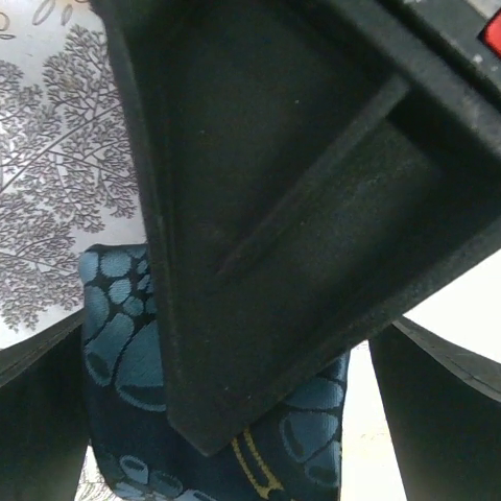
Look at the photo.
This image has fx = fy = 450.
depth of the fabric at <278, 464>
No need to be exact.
around 9 centimetres

